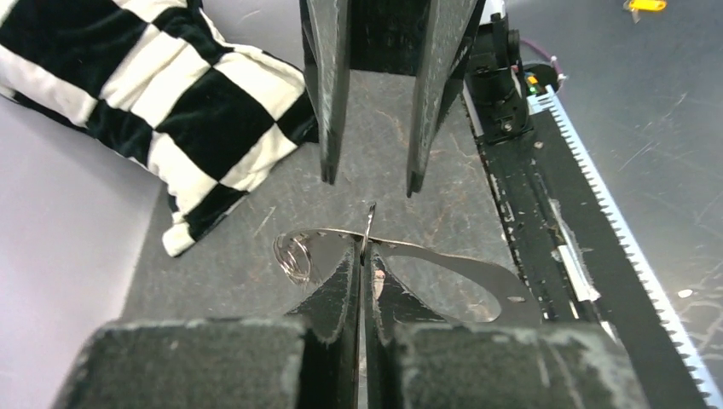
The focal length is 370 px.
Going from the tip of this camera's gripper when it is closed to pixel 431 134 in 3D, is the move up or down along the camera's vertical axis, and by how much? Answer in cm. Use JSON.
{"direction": "up", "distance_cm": 4.4}

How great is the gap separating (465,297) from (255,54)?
1.867 ft

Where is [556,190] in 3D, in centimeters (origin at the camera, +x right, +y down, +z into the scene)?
(24.8, -2.0, 48.2)

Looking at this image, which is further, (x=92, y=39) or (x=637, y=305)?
(x=92, y=39)

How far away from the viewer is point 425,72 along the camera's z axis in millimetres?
129

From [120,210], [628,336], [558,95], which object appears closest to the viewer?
[628,336]

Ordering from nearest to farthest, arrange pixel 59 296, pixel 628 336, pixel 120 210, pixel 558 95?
pixel 628 336
pixel 558 95
pixel 59 296
pixel 120 210

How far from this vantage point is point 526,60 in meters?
0.621

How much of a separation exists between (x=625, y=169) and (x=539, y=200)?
10.9 cm

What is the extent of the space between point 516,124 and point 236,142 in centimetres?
47.4

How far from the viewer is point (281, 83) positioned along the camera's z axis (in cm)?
70.1

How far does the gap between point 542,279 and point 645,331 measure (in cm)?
10.7

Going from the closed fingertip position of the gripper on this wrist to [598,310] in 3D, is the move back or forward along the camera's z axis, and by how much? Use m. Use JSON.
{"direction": "forward", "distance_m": 0.244}

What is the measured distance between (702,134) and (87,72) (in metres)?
0.890

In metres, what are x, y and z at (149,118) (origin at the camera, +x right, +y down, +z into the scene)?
(-0.379, -0.151, 0.637)

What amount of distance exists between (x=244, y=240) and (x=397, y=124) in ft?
1.138

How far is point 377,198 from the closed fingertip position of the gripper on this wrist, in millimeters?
447

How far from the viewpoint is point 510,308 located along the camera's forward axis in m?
0.434

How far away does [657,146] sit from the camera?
18.09 inches

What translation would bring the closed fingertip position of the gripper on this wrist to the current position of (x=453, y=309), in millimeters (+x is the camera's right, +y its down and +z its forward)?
(109, 111, 309)

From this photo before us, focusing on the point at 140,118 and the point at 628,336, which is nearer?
the point at 628,336

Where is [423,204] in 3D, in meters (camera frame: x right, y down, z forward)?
(0.084, -0.001, 0.554)

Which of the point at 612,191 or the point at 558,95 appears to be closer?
the point at 612,191

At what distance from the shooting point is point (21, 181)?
631 millimetres

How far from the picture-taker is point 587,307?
1.318ft

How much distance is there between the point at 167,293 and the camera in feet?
2.201

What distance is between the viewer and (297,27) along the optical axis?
0.794 meters
